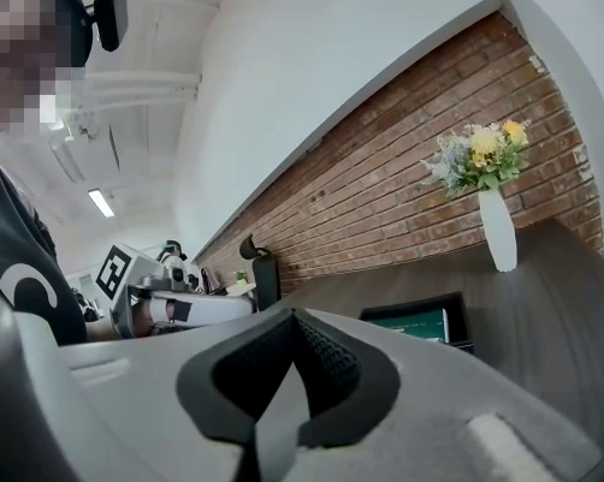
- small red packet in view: 0
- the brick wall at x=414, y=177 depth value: 58.5 centimetres
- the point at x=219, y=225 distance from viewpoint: 169.6 centimetres
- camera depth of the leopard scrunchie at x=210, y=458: Not found
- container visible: 1
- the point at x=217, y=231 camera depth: 181.3 centimetres
